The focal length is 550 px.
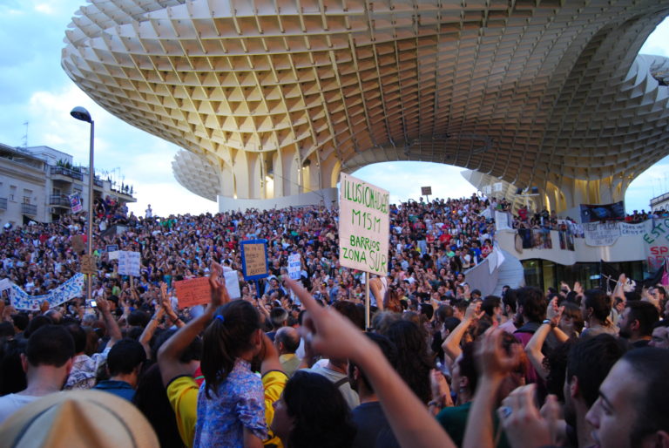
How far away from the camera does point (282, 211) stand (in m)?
32.6

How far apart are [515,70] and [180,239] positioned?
24.9 meters

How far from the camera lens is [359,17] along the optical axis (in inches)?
1265

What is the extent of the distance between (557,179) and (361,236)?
5160 centimetres

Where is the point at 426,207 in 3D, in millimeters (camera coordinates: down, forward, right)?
(-839, 28547, 4782)

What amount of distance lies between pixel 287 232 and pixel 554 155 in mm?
33235

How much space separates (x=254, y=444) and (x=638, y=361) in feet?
5.84

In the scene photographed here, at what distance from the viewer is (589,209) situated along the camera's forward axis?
39.9 metres

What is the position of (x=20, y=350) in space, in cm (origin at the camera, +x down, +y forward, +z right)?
(92, 400, -229)

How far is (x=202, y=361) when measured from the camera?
2795 mm

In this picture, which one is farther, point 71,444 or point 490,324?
point 490,324

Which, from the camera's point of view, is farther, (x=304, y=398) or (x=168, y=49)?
(x=168, y=49)

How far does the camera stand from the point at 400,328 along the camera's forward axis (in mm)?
3104

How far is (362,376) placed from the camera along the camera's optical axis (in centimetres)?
266

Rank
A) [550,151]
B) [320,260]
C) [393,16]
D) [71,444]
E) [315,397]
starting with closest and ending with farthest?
[71,444] → [315,397] → [320,260] → [393,16] → [550,151]

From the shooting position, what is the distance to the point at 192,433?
3.12m

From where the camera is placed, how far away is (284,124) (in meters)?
41.5

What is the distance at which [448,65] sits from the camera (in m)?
36.3

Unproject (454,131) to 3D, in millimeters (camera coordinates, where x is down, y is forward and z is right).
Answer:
(-8106, 47938, 10466)

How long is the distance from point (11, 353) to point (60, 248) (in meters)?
26.2

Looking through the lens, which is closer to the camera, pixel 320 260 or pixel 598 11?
pixel 320 260

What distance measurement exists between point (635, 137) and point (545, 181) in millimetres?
8889

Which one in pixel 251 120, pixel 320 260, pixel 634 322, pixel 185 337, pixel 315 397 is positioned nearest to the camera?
pixel 315 397
